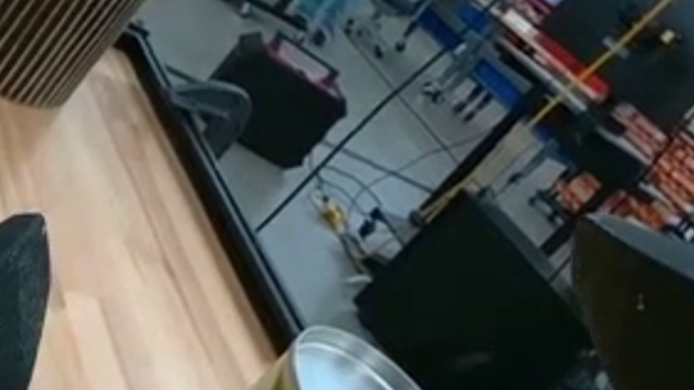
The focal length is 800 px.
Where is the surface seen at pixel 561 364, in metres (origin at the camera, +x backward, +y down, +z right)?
(-2.362, 0.458, 0.582)

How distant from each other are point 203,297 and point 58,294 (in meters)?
0.114

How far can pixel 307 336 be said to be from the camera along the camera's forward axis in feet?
0.785

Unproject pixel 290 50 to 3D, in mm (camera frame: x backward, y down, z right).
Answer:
(-3053, -559, -224)

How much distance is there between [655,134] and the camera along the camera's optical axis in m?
2.674

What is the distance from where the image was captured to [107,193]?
0.506 meters

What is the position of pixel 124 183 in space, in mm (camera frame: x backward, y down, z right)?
(-533, -8, -152)

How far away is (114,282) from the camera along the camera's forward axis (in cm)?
44.3

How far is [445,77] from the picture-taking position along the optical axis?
14.488 ft

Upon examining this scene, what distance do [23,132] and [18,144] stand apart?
19 mm

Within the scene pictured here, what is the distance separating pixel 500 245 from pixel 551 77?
2.517 ft

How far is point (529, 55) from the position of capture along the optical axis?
303.7 centimetres

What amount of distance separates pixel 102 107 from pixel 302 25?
12.162ft

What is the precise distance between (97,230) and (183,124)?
18.6cm

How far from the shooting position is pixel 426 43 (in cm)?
448.8

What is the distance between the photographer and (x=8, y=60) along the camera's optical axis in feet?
1.595

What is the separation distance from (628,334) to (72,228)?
399mm

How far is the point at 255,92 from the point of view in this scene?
2.891m
